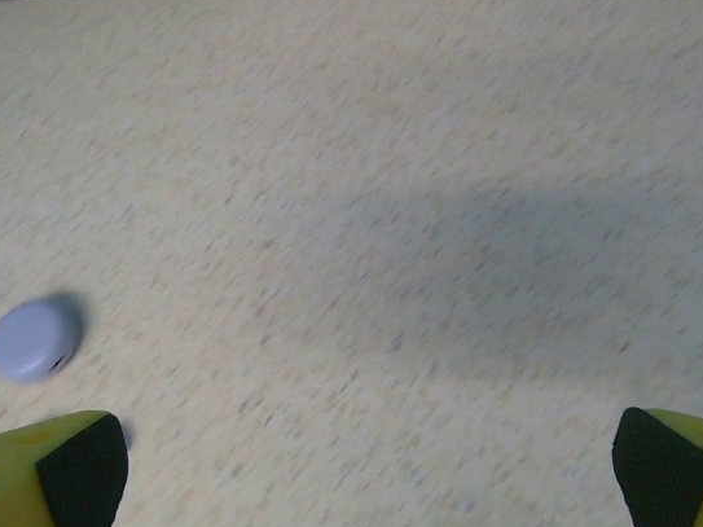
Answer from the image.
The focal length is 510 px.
What's the straight-line gap from fingertip to the lilac case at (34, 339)? Use cm. -> 26.7 centimeters
